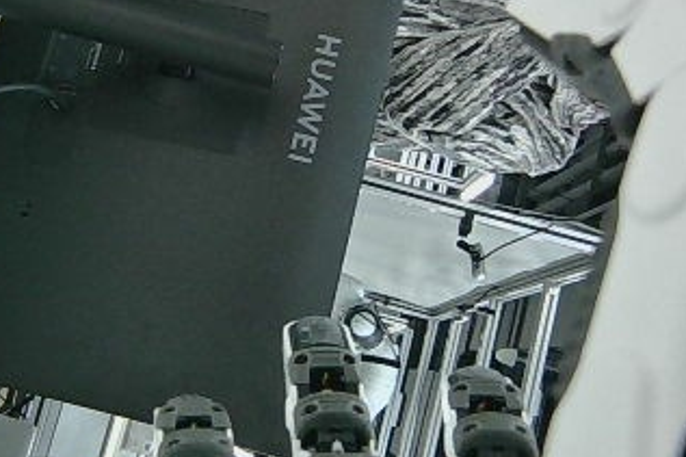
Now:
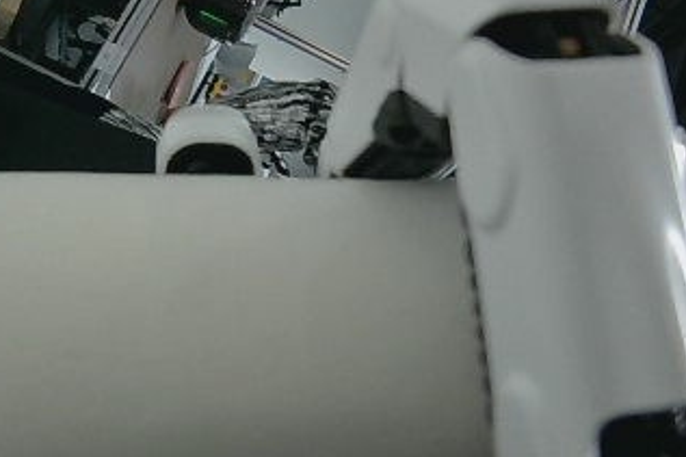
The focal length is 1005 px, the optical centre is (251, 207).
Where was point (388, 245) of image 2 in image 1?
out of view
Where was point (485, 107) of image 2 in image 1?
moved
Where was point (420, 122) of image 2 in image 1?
on the gripper
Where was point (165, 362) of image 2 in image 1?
out of view
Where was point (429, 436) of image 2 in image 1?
out of view
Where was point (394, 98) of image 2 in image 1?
on the gripper
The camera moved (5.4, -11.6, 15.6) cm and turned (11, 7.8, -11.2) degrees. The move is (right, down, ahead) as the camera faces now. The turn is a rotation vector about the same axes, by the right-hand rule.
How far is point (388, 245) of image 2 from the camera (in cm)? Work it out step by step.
In image 1: out of view, so can't triangulate
Depth ~ 12.2 cm
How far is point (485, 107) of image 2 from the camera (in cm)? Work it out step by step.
In image 1: it moved, so can't triangulate
Depth ~ 9.8 cm
